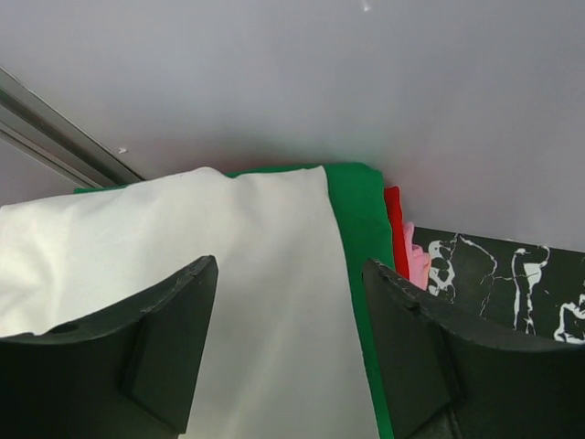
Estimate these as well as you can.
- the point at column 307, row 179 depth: 22 cm
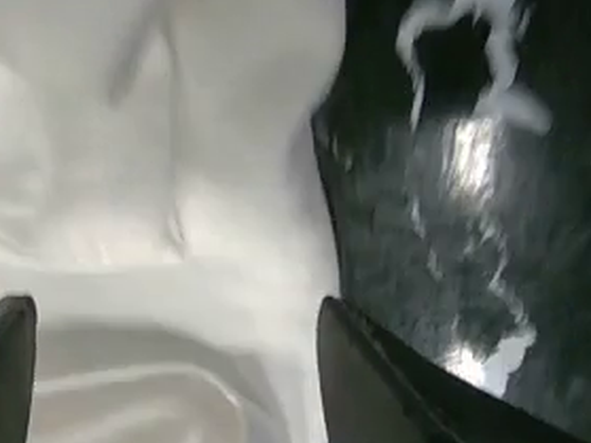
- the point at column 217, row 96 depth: 17 cm
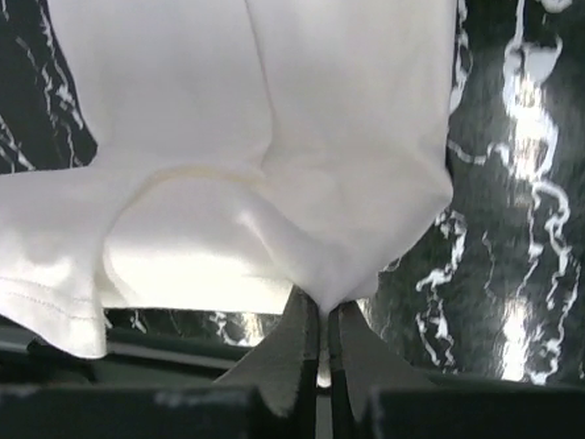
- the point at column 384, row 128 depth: 25 cm
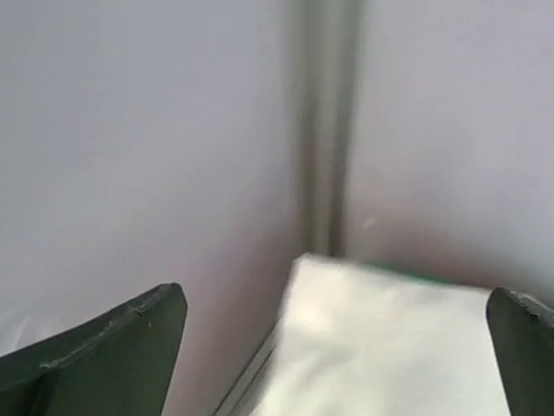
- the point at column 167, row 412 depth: 35 cm
